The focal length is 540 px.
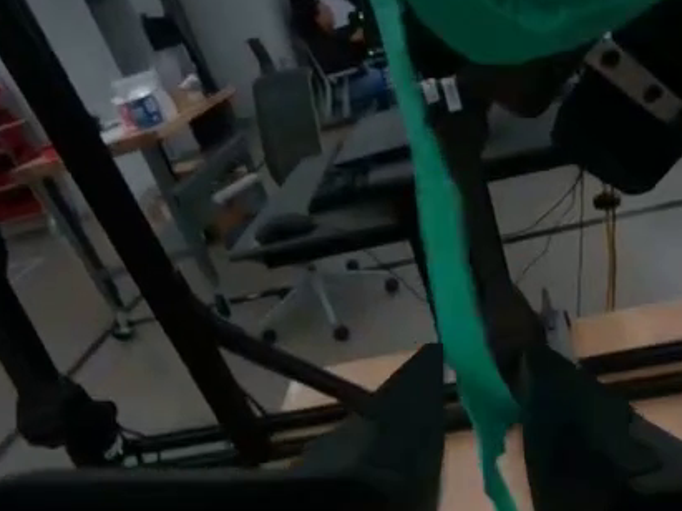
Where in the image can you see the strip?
[458, 304]

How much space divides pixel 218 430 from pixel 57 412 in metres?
0.203

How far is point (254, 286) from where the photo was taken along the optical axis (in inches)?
120.19

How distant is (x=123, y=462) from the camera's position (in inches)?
32.55

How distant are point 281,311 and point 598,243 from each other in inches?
59.89

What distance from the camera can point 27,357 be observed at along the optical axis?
0.731 metres

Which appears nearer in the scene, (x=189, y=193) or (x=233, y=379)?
(x=233, y=379)

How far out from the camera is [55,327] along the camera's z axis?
11.285 ft

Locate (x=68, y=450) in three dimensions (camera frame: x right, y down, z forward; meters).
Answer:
(-0.372, 0.270, 0.789)

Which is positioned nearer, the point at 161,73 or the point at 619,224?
the point at 619,224

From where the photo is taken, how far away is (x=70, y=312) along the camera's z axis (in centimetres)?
357.7

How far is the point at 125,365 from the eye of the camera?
2798 millimetres

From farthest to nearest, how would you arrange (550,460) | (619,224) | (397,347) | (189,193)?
(189,193) → (619,224) → (397,347) → (550,460)

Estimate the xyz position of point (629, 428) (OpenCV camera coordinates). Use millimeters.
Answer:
(36, 22, 62)

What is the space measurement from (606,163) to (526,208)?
285.4 cm

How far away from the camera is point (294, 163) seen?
240.3cm

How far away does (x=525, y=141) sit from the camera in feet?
3.004

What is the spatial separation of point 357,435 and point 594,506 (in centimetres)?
3.1
